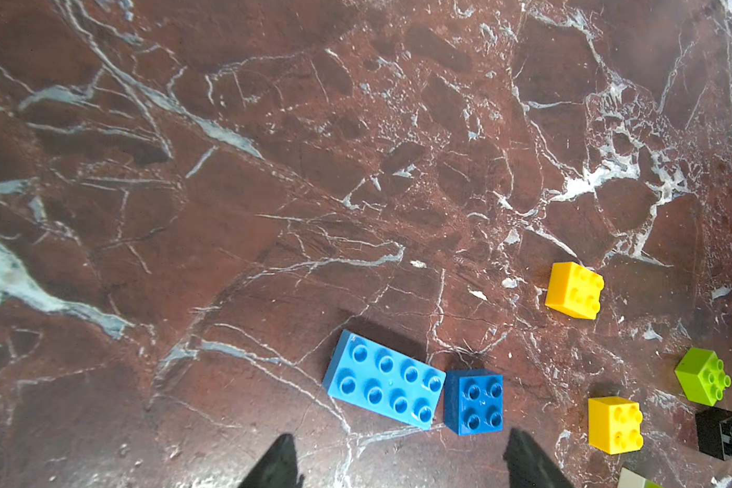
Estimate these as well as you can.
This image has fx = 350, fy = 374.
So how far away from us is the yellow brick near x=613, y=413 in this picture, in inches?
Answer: 10.1 in or so.
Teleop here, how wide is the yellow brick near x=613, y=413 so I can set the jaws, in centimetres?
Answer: roughly 3.6 cm
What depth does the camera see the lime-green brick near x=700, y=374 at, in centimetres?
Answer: Looks like 29.9 cm.
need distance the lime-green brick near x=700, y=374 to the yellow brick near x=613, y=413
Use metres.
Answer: 0.109 m
